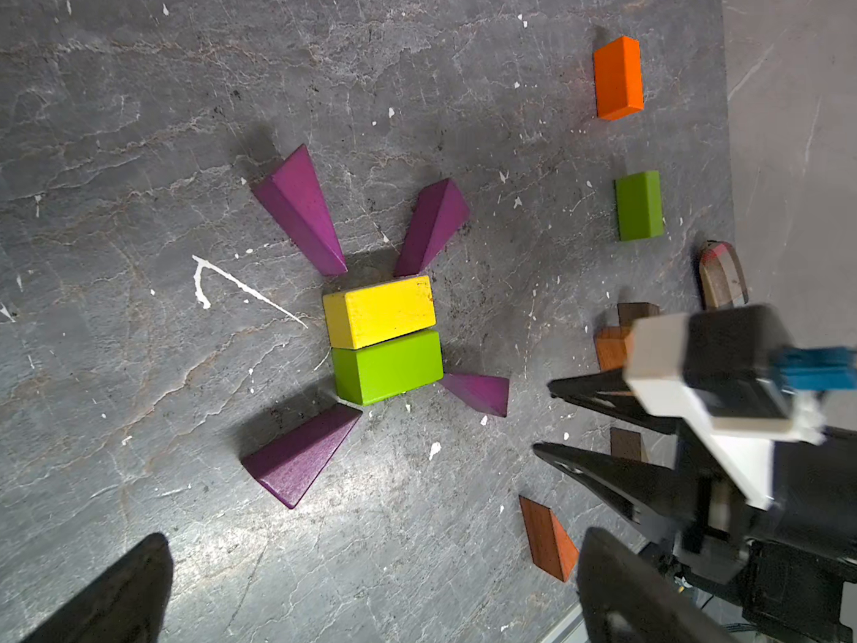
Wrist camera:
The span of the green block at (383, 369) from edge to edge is 3 cm.
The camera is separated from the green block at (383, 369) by 23 cm.
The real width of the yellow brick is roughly 3 cm.
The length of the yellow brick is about 6 cm.
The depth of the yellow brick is 23 cm.
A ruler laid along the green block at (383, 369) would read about 6 cm.
